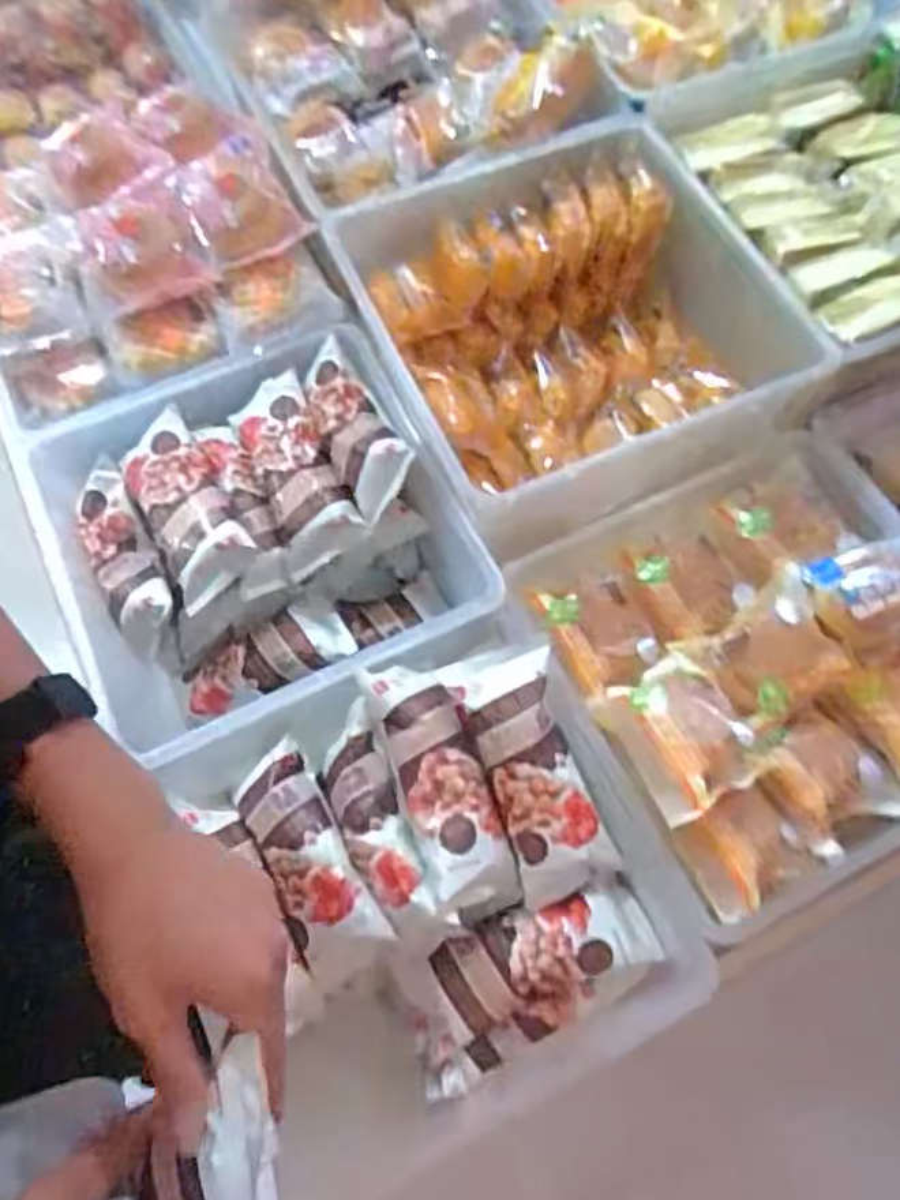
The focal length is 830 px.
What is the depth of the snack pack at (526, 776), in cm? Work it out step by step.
Edges: (494, 658), (575, 893)
Physical size ≈ 16.2 cm
Size in pixels = √((575 − 494)² + (893 − 658)²) = 249 px
Depth = focal length × physical size ÷ size in pixels = 830 × 16.2 ÷ 249 = 54.0 cm
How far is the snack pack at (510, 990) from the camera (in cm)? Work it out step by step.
Edges: (416, 1041), (659, 939)
Physical size ≈ 17.2 cm
Size in pixels = √((659 − 416)² + (1041 − 939)²) = 264 px
Depth = focal length × physical size ÷ size in pixels = 830 × 17.2 ÷ 264 = 54.1 cm
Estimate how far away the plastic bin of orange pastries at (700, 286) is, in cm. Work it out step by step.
Edges: (409, 409), (734, 224)
Physical size ≈ 29.2 cm
Size in pixels = √((734 − 409)² + (409 − 224)²) = 374 px
Depth = focal length × physical size ÷ size in pixels = 830 × 29.2 ÷ 374 = 64.8 cm
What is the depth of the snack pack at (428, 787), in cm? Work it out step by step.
Edges: (397, 667), (483, 904)
Physical size ≈ 16.7 cm
Size in pixels = √((483 − 397)² + (904 − 667)²) = 252 px
Depth = focal length × physical size ÷ size in pixels = 830 × 16.7 ÷ 252 = 55.0 cm
